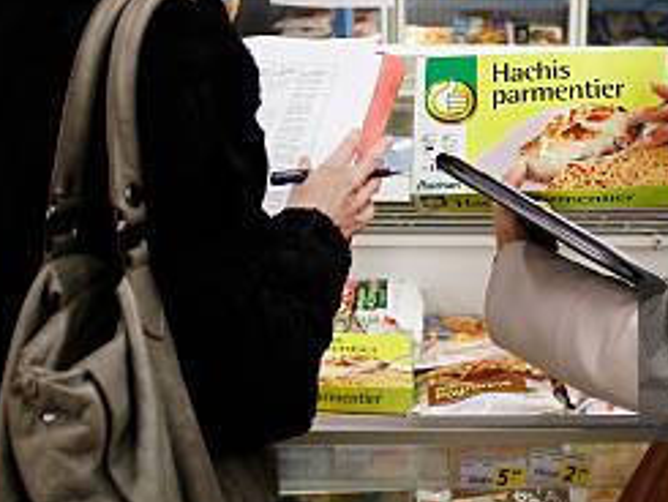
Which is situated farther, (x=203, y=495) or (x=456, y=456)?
(x=456, y=456)

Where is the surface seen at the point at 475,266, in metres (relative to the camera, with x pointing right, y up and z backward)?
(0.24, -0.03, -1.99)

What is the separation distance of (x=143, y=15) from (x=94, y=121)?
0.31 ft

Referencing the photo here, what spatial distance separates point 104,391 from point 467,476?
0.88 m

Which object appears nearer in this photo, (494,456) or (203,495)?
(203,495)

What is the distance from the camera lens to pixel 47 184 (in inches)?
40.9

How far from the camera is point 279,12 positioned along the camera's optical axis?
554cm

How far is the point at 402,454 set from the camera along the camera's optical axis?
177 cm

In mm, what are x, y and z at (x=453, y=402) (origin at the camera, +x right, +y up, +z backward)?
(168, -210, -1680)

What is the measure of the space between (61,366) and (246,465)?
227 mm

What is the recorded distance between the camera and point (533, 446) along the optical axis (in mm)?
1599

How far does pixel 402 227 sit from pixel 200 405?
95cm

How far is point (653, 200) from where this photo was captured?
1479 mm

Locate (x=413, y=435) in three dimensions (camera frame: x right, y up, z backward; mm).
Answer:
(104, -239, -1579)

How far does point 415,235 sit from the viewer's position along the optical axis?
1.98 m

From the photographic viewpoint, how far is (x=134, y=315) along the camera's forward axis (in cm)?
99

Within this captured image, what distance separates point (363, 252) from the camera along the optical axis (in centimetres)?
200

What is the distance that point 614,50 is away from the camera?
1668 millimetres

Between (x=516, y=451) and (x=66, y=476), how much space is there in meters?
0.86

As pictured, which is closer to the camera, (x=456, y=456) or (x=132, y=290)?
(x=132, y=290)

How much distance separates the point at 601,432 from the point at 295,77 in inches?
24.5
